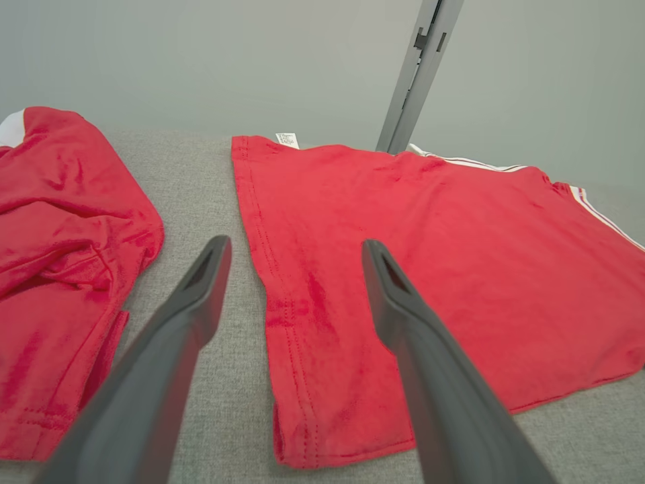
Tell me the distance from the viewpoint to point (554, 408). In inches, please.
approx. 7.9 inches
what depth is point (87, 159) at
In inches, please.
approx. 9.1 inches
Which one is closer to the lens, point (631, 42) or point (218, 279), in this image?
point (218, 279)
